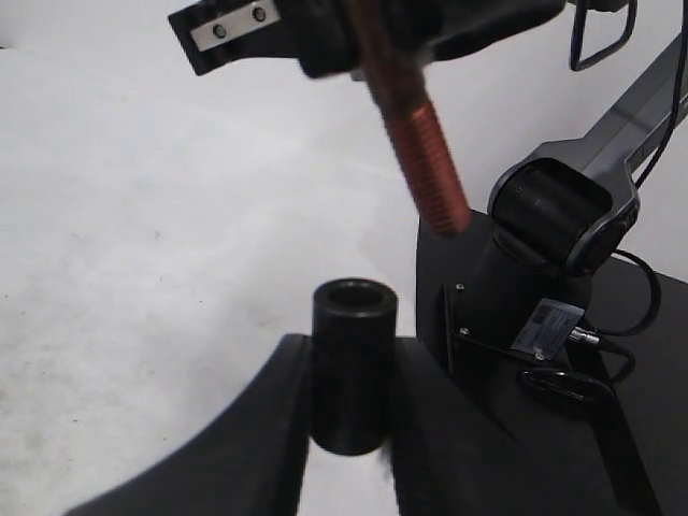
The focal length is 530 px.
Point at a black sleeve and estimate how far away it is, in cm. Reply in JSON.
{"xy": [355, 364], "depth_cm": 10.5}
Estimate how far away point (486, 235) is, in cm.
67.9
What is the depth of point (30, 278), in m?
0.392
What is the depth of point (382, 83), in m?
0.091
